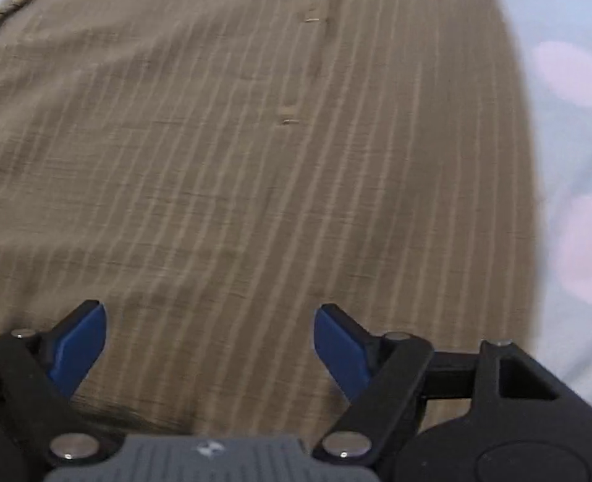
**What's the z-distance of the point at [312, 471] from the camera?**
Close to 5.4cm.

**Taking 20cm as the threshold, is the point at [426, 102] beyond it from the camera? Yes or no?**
Yes

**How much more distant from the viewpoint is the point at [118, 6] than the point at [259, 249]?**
10.0cm farther.

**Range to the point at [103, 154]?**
The camera is 28.7cm from the point at [103, 154].

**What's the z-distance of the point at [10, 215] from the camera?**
It's 27.0cm away.

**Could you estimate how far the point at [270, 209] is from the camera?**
Somewhere near 26.4cm.

